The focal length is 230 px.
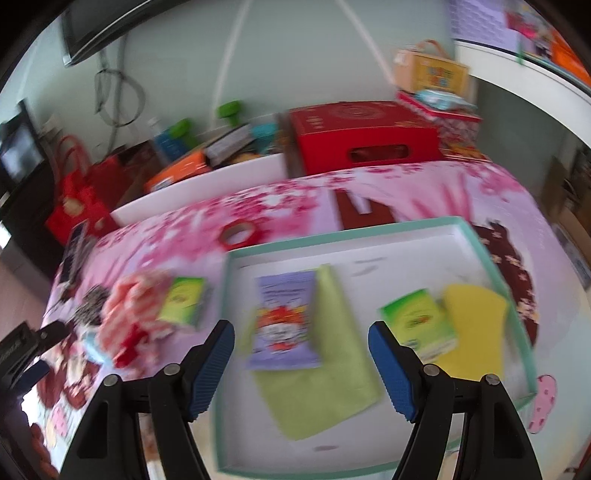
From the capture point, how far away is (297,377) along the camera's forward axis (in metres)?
0.175

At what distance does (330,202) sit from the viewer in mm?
330

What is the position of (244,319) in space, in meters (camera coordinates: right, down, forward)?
(-0.054, 0.082, 0.225)

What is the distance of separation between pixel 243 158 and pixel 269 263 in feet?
0.956

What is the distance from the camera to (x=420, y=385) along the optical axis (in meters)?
0.057

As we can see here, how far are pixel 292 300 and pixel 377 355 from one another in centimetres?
13.0

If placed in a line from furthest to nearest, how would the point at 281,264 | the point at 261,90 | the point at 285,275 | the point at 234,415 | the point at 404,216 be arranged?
the point at 261,90 > the point at 404,216 > the point at 281,264 > the point at 285,275 > the point at 234,415

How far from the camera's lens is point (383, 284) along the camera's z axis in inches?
8.89

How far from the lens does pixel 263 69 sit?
1.661 feet

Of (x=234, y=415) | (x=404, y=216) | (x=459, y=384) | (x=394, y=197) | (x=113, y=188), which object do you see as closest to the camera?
(x=459, y=384)

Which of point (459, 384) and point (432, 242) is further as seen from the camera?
point (432, 242)

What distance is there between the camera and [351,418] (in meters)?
0.143

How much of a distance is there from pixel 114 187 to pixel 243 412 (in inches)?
22.05

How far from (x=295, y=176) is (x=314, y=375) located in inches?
17.37

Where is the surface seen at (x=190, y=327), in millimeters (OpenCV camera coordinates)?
(-115, 92, 218)

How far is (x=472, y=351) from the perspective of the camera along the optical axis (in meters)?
0.132

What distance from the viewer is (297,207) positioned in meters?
0.334

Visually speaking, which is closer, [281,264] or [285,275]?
[285,275]

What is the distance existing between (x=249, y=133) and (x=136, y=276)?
16.02 inches

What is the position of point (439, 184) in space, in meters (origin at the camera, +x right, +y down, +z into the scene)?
(0.236, -0.097, 0.320)

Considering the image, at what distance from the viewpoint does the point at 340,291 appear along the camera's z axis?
222 mm

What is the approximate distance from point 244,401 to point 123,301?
0.186 meters

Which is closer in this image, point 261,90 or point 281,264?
point 281,264
